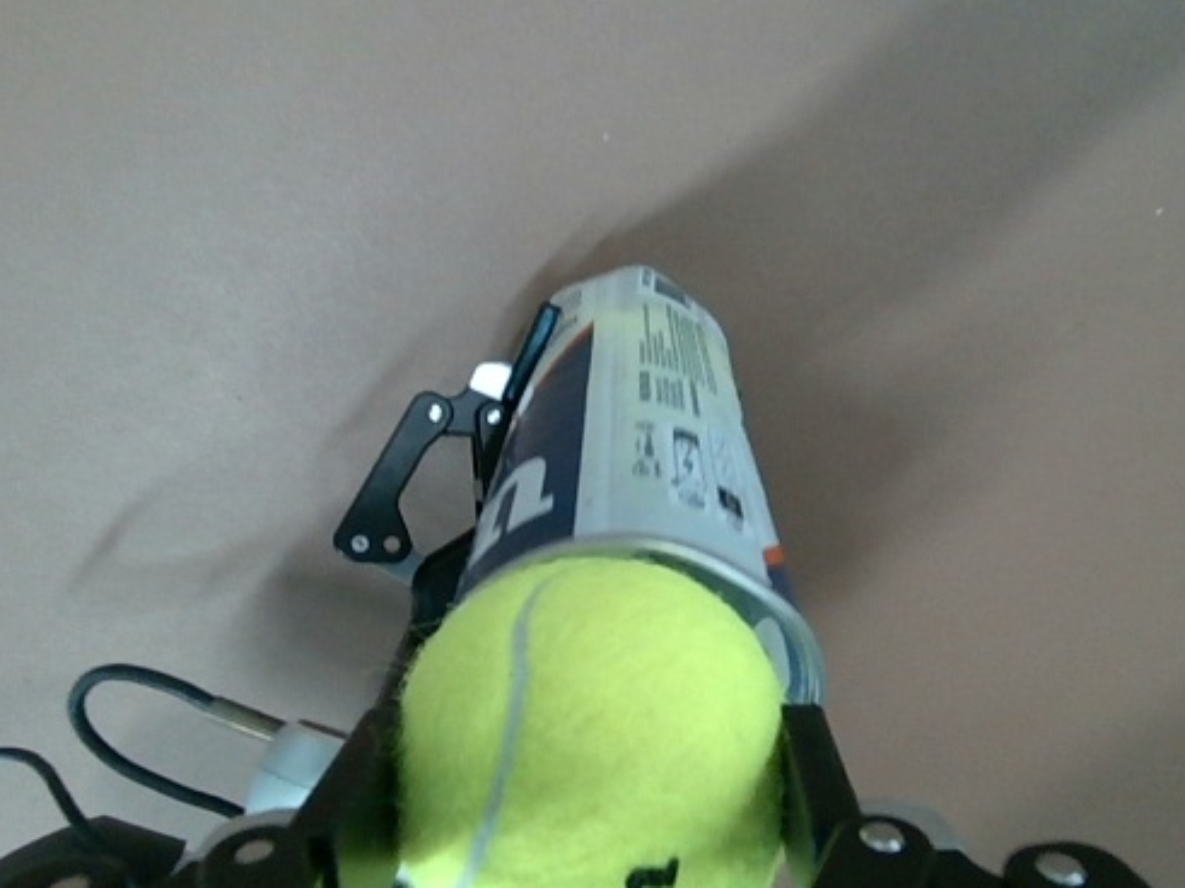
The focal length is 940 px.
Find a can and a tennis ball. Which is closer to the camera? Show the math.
Can: pixel (626, 459), depth ≈ 18.3 cm
Tennis ball: pixel (592, 836), depth ≈ 12.2 cm
Compare the depths: 12.2 < 18.3
Answer: tennis ball
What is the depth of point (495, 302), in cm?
34.5
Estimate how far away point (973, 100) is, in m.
0.32
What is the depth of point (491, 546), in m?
0.18
